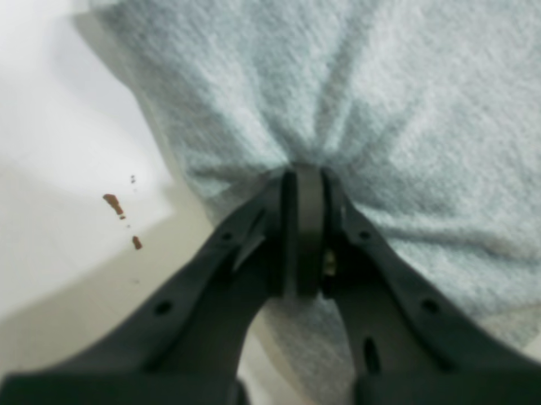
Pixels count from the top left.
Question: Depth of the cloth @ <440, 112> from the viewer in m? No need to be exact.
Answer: approximately 0.13 m

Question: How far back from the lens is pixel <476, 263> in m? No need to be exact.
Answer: approximately 0.12 m

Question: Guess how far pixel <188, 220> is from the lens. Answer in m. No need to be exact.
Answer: approximately 0.12 m

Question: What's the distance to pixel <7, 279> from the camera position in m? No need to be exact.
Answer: approximately 0.12 m

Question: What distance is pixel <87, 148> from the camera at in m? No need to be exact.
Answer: approximately 0.12 m

